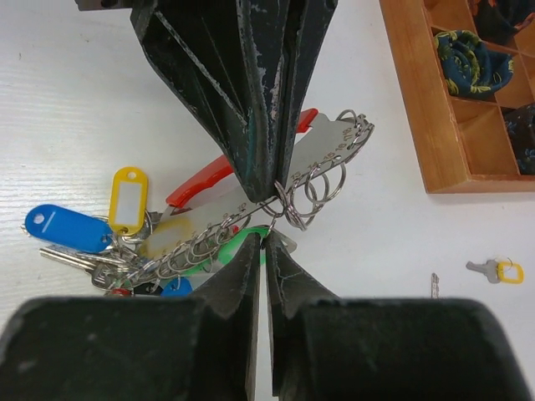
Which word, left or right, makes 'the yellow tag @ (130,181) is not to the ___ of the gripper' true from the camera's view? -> right
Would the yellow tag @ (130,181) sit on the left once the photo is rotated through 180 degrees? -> no
